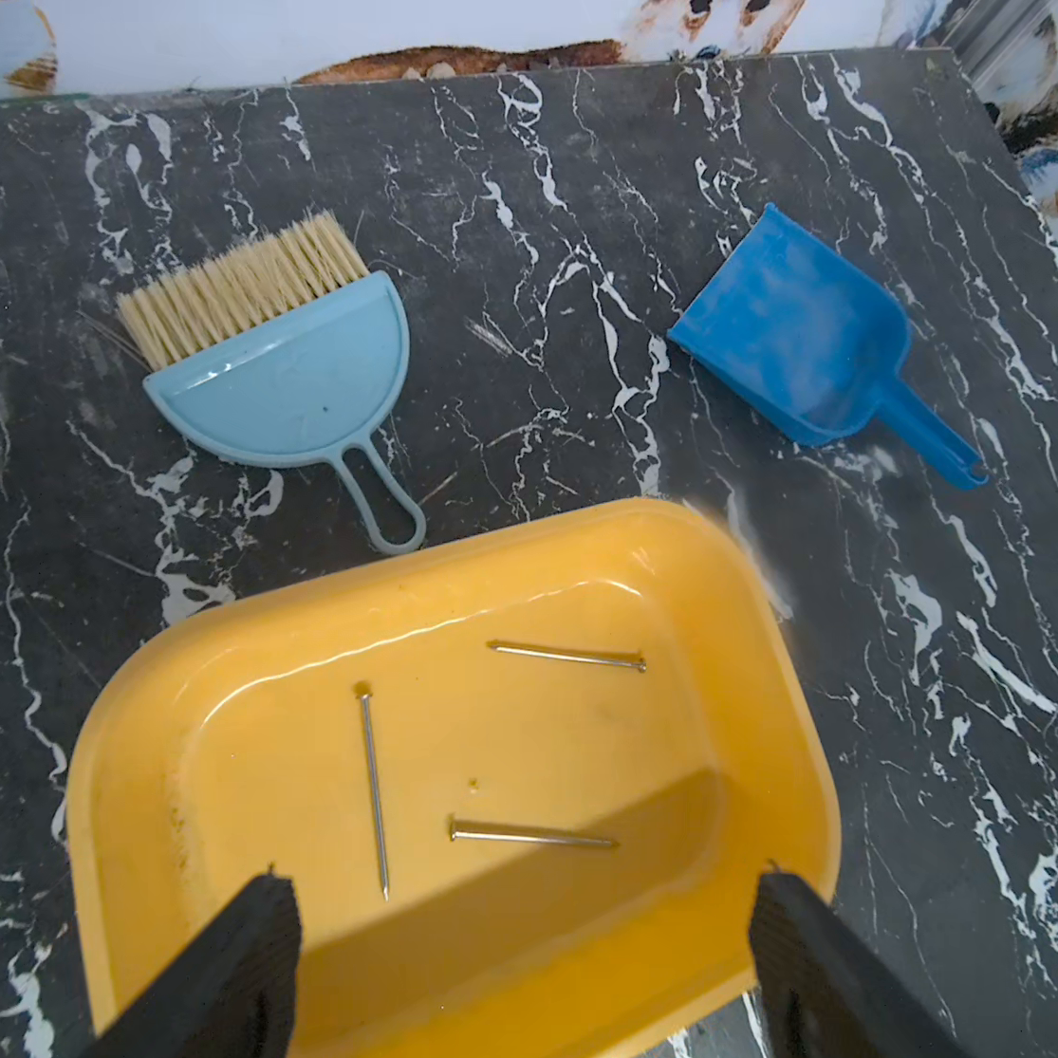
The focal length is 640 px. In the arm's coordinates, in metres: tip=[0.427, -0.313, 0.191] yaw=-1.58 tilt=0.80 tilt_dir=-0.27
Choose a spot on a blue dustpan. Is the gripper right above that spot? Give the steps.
Blue dustpan: pixel (804, 336)
Going straight down, the gripper lands at: (420, 818)
Offset right in the picture ~ 0.206 m
Offset up in the picture ~ 0.237 m
Picture right, in the arm's axes = (cos(yaw), sin(yaw)) = (cos(-1.58), sin(-1.58)) = (-0.009, -1.000)
Picture up, in the arm's axes = (-sin(yaw), cos(yaw)) = (1.000, -0.009)
Move = offset right * picture right + offset up * picture up = 0.206 * (-0.009, -1.000) + 0.237 * (1.000, -0.009) = (0.235, -0.208) m
Goal = tip + move = (0.427, -0.313) + (0.235, -0.208) = (0.662, -0.521) m
Length of the move = sqrt(0.235**2 + (-0.208)**2) = 0.314 m
Lined up (within 0.02 m)? 0.314 >= 0.02, so no
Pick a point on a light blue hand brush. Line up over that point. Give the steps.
Light blue hand brush: pixel (282, 379)
Going straight down, the gripper lands at: (420, 818)
Offset right in the picture ~ -0.069 m
Offset up in the picture ~ 0.171 m
Picture right, in the arm's axes = (cos(yaw), sin(yaw)) = (cos(-1.58), sin(-1.58)) = (-0.009, -1.000)
Picture up, in the arm's axes = (-sin(yaw), cos(yaw)) = (1.000, -0.009)
Move = offset right * picture right + offset up * picture up = -0.069 * (-0.009, -1.000) + 0.171 * (1.000, -0.009) = (0.172, 0.067) m
Goal = tip + move = (0.427, -0.313) + (0.172, 0.067) = (0.599, -0.246) m
Length of the move = sqrt(0.172**2 + 0.067**2) = 0.185 m
Lined up before the move (within 0.02 m)? 0.185 >= 0.02, so no
